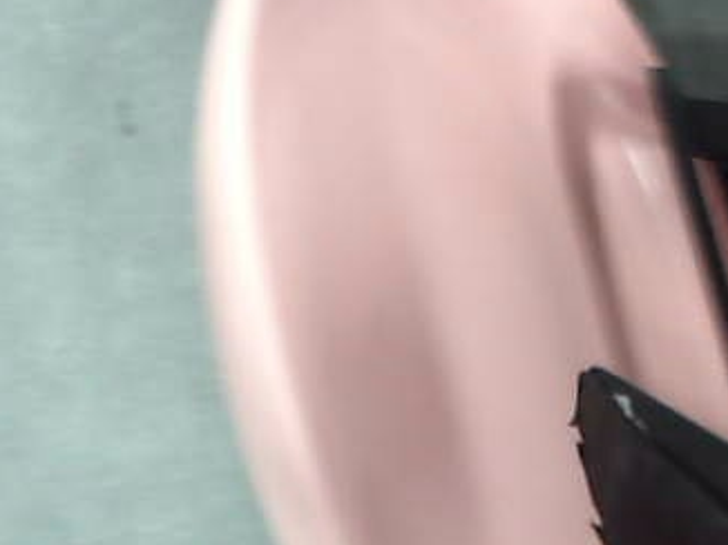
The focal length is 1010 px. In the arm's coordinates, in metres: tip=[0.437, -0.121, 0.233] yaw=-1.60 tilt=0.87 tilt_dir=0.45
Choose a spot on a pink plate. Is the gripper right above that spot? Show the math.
Pink plate: pixel (447, 228)
Spot straight below the gripper: (305, 421)
Gap right in the picture ≈ -0.007 m (measured in the arm's xy plane; from this camera angle, the point appears right of the landing spot)
Gap up in the picture ≈ 0.054 m
Picture right, in the arm's axes = (cos(yaw), sin(yaw)) = (cos(-1.60), sin(-1.60)) = (-0.029, -1.000)
Picture up, in the arm's axes = (-sin(yaw), cos(yaw)) = (1.000, -0.029)
Move = gap right * picture right + gap up * picture up = -0.007 * (-0.029, -1.000) + 0.054 * (1.000, -0.029) = (0.054, 0.005) m
Goal = tip + move = (0.437, -0.121) + (0.054, 0.005) = (0.491, -0.116) m
Distance to move = sqrt(0.054^2 + 0.005^2) = 0.054 m
Lined up (within 0.02 m)? 0.054 >= 0.02, so no
